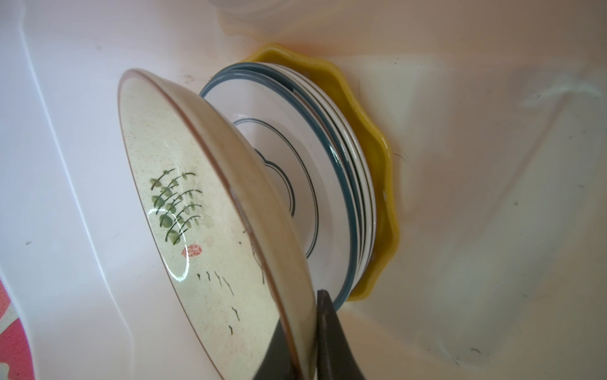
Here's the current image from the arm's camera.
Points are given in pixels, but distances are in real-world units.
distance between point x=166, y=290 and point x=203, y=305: 60 millimeters
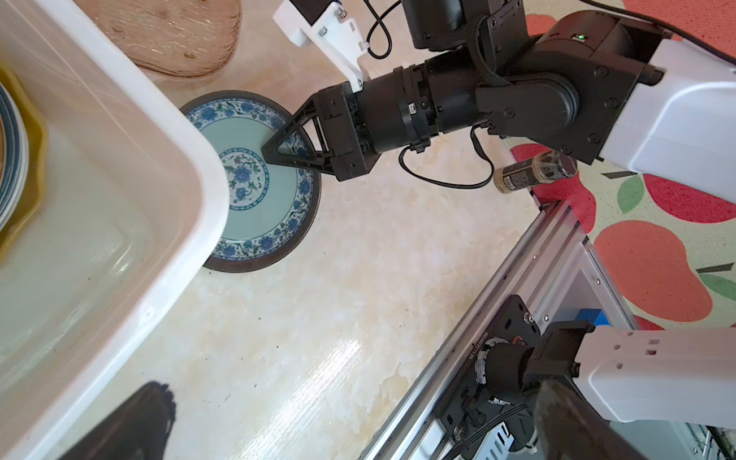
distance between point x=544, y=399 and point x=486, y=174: 506 millimeters
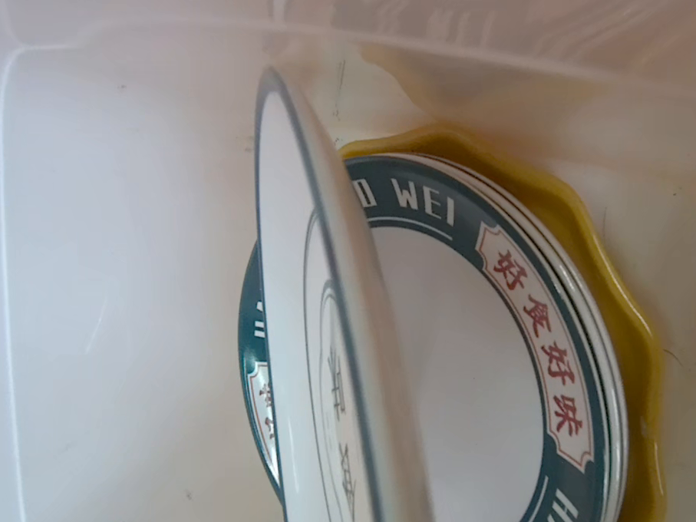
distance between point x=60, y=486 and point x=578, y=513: 214 millimeters
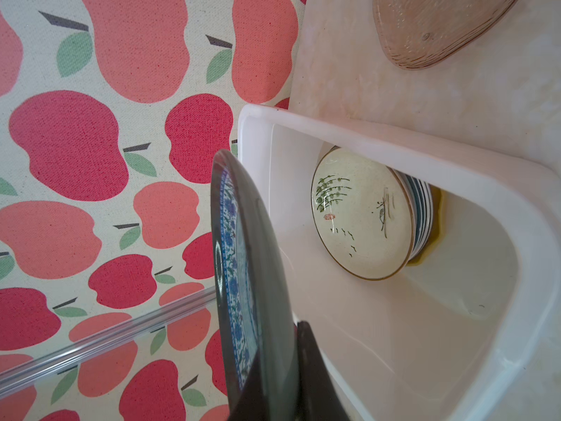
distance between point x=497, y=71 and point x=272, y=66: 365 millimeters
